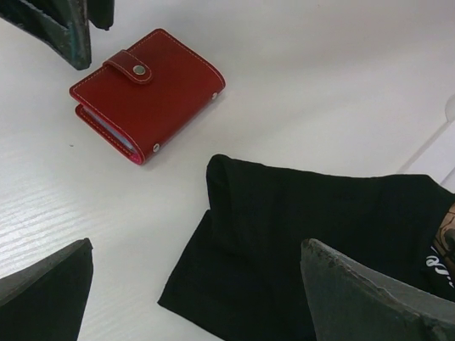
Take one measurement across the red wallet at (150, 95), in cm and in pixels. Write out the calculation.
True size ~ 7.7 cm
Edge pixels: (114, 56), (180, 128)
Apparent size = sqrt((180 - 114)**2 + (128 - 56)**2) = 98 px
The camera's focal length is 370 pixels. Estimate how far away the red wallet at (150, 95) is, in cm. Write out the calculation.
Depth = focal length * true size / apparent size = 370 * 7.7 / 98 = 29.1 cm
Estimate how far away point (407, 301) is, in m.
0.083
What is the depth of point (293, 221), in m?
0.265
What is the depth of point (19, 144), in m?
0.269
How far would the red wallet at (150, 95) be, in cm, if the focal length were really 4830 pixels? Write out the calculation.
Depth = focal length * true size / apparent size = 4830 * 7.7 / 98 = 379.5 cm
